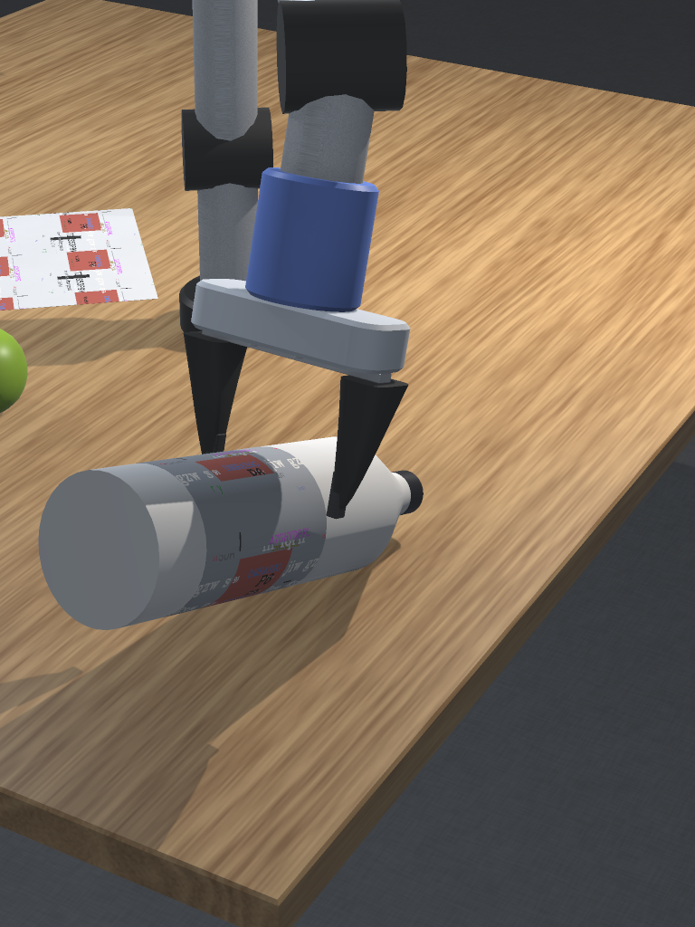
- How much distance separates the camera from the bottle located at [210, 530]? I need it in metres. Number only.
= 1.01
- Depth reading at point [463, 346]? I need it in metres. Number only.
= 1.51
- How far from the bottle located at [210, 530] is point [661, 675]? I need it in metres. Number only.
= 1.62
- how far is it point [215, 524] to point [340, 463]
I need it in metres. Number only.
= 0.10
- Depth to point [340, 463], please. I need it in metres. Number only.
= 1.08
